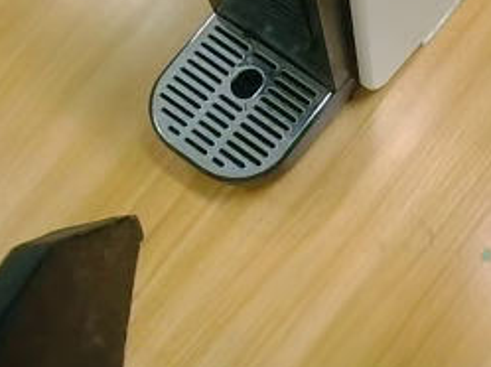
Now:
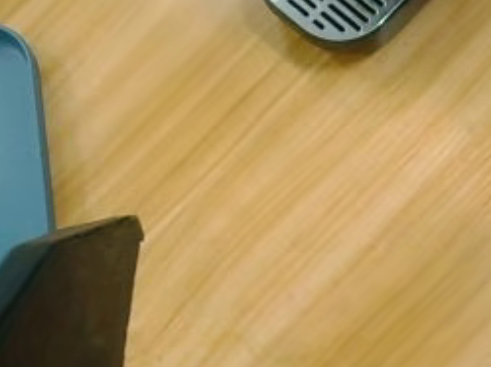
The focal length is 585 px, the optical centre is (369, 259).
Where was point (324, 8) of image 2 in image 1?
[222, 145]
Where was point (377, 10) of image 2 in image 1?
[276, 143]
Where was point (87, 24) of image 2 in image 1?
out of view
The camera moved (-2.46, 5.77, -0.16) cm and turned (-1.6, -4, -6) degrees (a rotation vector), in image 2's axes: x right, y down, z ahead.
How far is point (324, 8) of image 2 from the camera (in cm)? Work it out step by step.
In image 1: (222, 145)
Lens distortion: small
Corrected for the turn = (222, 145) rotated by (1.6, 4, 6) degrees = (277, 117)
Disparity in y = 117 - 8 = 109 px
Pixels from centre = 117 - 259 = -142 px
Depth = (focal length * move down - pixels from centre * move ahead) / disparity = (585 * 5.77 - (-142) * (-0.16)) / 109 = (3375.45 - 22.72) / 109 = 3352.73 / 109 = 30.8 cm
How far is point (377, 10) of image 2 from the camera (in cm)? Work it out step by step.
In image 1: (276, 143)
Lens distortion: small
Corrected for the turn = (276, 143) rotated by (1.6, 4, 6) degrees = (330, 120)
Disparity in y = 120 - 10 = 110 px
Pixels from centre = 120 - 259 = -139 px
Depth = (focal length * move down - pixels from centre * move ahead) / disparity = (585 * 5.77 - (-139) * (-0.16)) / 110 = (3375.45 - 22.24) / 110 = 3353.21 / 110 = 30.5 cm
